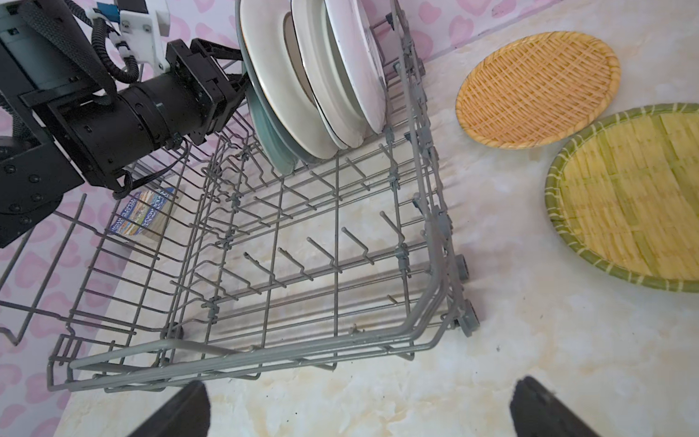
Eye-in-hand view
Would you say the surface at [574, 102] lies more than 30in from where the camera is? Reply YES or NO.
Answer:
NO
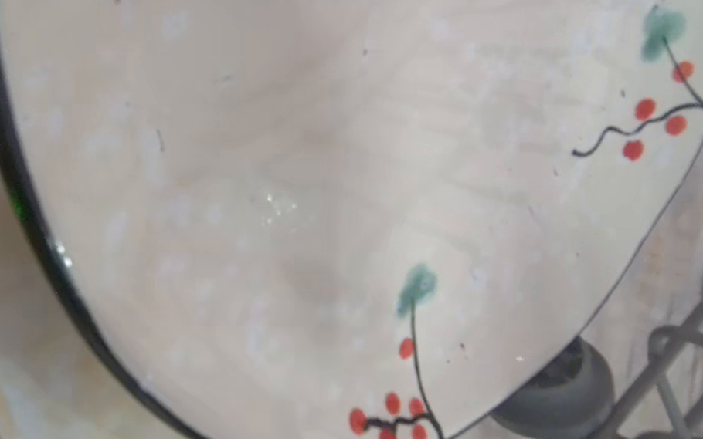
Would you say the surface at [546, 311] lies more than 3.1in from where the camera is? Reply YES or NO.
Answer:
YES
